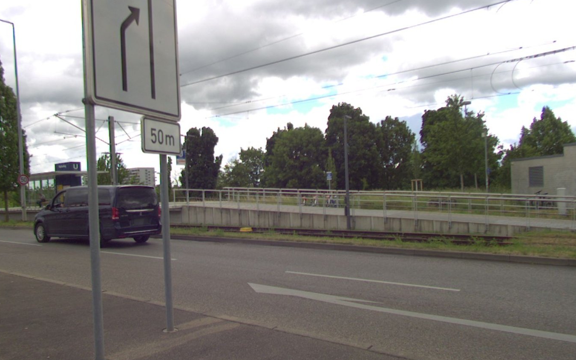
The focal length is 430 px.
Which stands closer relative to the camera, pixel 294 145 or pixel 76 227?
pixel 76 227

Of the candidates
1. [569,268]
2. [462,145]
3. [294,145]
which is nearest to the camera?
[569,268]

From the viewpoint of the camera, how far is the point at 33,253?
11.2 meters

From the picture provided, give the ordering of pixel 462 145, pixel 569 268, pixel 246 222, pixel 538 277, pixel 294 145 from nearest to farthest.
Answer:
pixel 538 277, pixel 569 268, pixel 246 222, pixel 462 145, pixel 294 145

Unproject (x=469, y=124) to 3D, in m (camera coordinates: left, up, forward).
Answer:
(-12.39, 3.72, 31.08)

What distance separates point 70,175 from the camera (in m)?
32.4

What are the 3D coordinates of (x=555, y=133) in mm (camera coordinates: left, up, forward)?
(-24980, 4184, 43347)

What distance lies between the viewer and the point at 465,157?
31.8m

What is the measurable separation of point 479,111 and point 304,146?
1695 centimetres

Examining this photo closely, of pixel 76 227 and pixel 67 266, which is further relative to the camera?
pixel 76 227

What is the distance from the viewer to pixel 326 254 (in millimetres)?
10381

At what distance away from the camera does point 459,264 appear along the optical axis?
8782mm

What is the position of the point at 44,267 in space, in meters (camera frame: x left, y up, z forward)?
(5.43, -1.90, 8.92)

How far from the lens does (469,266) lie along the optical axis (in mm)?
8623

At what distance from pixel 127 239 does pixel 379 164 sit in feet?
123

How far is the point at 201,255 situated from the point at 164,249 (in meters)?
1.97

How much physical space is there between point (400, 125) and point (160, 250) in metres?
41.8

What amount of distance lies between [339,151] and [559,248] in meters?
33.2

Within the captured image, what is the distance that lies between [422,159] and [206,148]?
2984 centimetres

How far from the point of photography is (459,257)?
31.9ft

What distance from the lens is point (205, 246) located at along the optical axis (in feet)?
40.8

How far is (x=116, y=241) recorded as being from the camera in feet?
38.1

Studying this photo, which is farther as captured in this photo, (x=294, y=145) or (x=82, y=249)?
(x=294, y=145)
